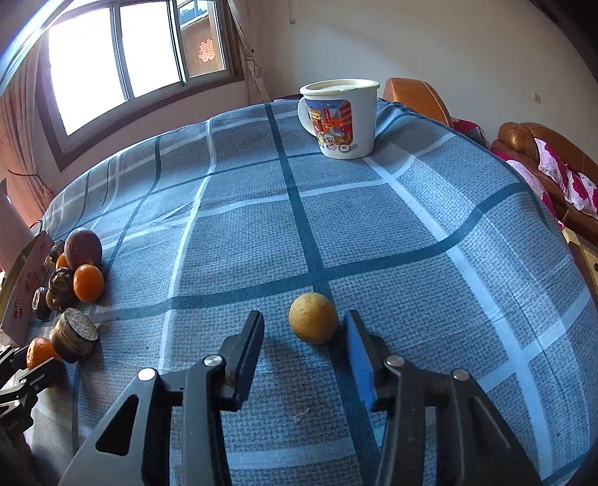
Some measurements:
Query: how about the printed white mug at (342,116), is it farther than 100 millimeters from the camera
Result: Yes
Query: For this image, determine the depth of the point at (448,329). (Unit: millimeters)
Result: 111 millimeters
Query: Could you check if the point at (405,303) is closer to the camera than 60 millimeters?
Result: No
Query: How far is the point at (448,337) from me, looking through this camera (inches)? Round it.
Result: 4 inches
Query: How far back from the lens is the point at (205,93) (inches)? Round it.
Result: 55 inches
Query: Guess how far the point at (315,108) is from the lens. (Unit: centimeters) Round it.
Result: 23 centimeters
